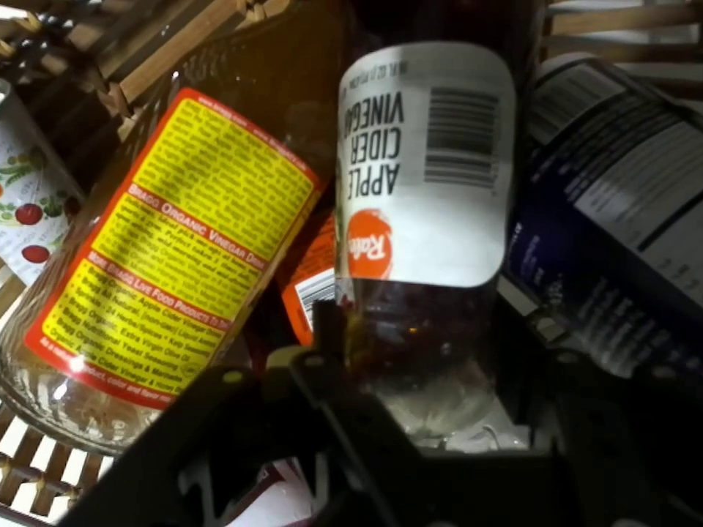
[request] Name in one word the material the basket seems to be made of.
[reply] Wicker
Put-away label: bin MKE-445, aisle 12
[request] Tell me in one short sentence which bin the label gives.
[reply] The label gives bin MKE-445.
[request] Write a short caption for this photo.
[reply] Bottles and containers in a basket
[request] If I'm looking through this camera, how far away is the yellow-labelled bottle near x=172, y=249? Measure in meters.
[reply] 0.160
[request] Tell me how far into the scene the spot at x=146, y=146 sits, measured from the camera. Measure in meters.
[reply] 0.166
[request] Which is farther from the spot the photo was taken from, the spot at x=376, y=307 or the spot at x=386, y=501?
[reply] spot at x=376, y=307
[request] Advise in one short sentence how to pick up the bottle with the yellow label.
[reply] Grip it firmly around its body and lift it slowly, since it looks smooth and may hold liquid.
